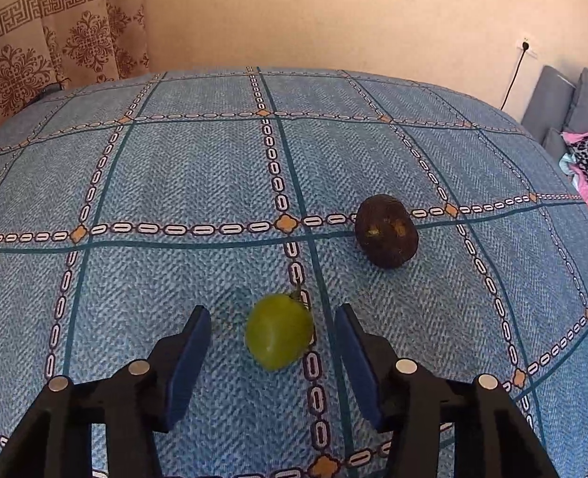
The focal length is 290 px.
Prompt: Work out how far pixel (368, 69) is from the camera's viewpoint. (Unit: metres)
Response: 0.910 m

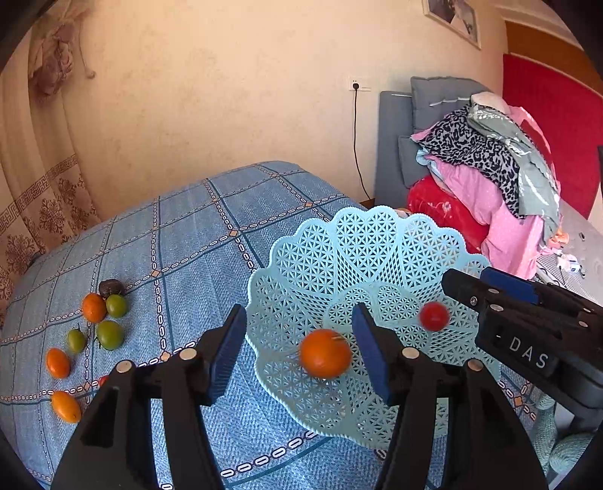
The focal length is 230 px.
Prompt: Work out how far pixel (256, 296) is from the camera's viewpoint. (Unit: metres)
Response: 0.167 m

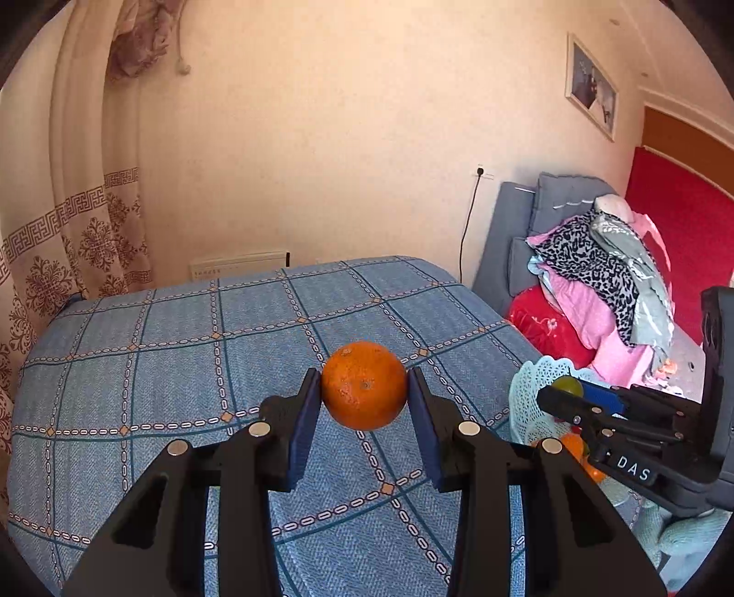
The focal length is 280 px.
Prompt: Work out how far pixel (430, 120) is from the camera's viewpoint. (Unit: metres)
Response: 1.025 m

